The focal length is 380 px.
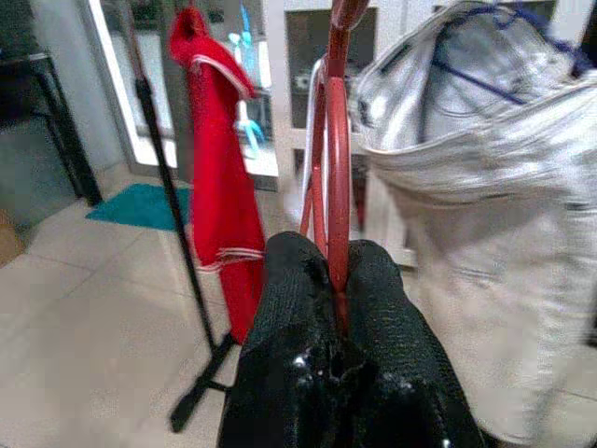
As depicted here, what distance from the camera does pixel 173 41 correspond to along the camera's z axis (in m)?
0.576

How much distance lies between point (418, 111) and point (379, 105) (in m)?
0.072

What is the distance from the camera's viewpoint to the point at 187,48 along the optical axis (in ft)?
1.574

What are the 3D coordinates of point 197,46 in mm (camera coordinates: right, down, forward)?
(-124, -211, 458)

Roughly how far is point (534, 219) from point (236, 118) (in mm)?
356

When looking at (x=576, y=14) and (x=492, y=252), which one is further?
(x=576, y=14)

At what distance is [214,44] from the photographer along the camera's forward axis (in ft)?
1.504

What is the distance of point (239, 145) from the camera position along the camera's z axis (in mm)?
455

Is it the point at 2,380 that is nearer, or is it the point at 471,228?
the point at 471,228

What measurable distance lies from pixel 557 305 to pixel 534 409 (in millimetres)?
157

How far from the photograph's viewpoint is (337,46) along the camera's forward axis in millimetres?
88

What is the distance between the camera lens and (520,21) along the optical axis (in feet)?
1.465

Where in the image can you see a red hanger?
(336, 141)

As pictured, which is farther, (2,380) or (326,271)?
(2,380)

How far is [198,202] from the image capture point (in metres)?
0.433

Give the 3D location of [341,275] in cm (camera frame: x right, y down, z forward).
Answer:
(0.9, 1.2, 7.8)

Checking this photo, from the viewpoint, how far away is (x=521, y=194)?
0.351 m

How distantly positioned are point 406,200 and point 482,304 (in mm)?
175
